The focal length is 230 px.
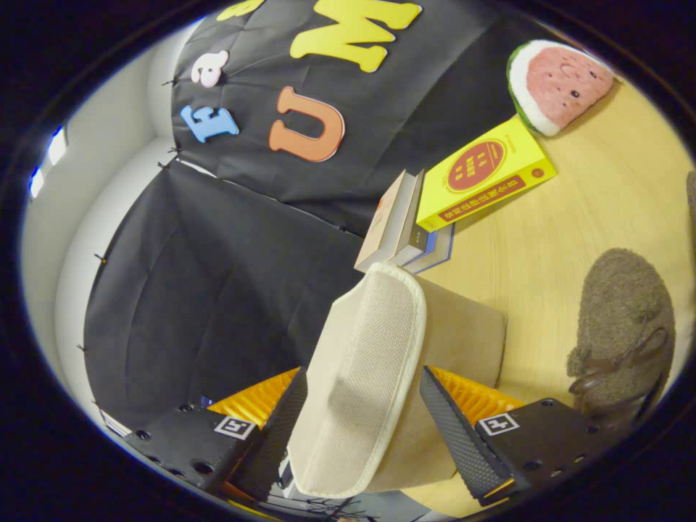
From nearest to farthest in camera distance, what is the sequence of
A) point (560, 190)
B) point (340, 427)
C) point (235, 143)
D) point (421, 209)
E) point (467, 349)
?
point (340, 427) → point (467, 349) → point (560, 190) → point (421, 209) → point (235, 143)

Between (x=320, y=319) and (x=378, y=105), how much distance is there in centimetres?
100.1

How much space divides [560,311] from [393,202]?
1.435ft

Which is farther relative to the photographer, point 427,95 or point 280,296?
point 280,296

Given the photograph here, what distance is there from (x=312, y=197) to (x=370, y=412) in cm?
106.0

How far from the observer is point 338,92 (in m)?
0.55

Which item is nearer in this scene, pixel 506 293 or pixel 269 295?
pixel 506 293

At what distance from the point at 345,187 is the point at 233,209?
64.0 cm

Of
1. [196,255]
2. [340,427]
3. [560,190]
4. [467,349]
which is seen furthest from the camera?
[196,255]

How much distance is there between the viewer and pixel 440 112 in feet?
1.63

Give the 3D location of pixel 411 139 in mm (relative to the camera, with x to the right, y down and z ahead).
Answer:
(190, -444, 627)

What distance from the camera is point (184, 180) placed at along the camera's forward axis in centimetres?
113.3

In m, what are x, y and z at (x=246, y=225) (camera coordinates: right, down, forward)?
(-0.527, -0.211, 1.111)

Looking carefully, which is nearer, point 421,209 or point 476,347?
point 476,347

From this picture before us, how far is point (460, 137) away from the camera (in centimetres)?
54.1

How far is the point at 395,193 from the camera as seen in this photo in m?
0.55

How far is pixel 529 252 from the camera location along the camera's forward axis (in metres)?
0.22

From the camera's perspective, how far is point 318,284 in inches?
42.20

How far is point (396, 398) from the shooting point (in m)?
0.12

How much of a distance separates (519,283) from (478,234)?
5.94 inches

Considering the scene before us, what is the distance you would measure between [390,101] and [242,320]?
45.48 inches

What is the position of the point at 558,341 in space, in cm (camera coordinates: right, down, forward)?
(19.0, 8.5, 13.3)

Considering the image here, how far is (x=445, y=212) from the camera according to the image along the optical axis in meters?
0.37
